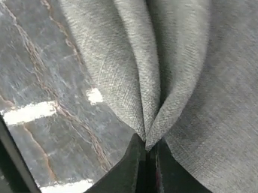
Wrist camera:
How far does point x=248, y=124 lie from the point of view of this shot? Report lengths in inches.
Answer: 6.1 in
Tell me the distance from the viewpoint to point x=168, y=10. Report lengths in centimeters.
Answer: 12.3 cm
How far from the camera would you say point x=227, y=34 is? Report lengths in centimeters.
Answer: 14.2 cm
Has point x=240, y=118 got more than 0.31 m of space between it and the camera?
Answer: no
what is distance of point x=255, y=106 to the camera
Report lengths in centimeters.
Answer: 15.1 cm
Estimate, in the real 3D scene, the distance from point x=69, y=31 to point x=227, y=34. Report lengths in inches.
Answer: 3.3 in
